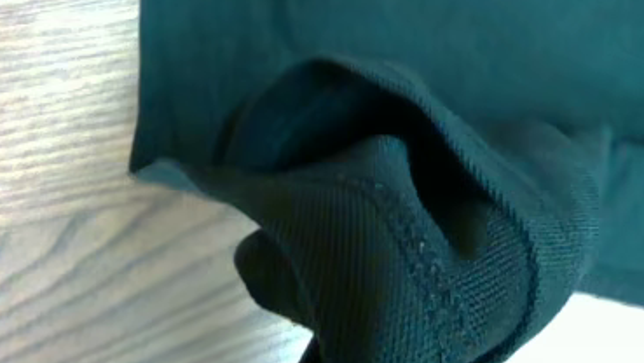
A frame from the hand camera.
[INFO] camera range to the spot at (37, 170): 24.8cm
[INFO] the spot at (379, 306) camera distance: 8.1cm
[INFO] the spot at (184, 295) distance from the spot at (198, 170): 6.0cm
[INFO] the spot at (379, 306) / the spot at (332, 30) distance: 18.2cm
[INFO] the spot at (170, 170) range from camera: 24.8cm
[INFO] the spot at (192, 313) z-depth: 26.0cm
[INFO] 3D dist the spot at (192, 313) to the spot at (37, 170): 8.9cm
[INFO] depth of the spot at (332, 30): 24.3cm
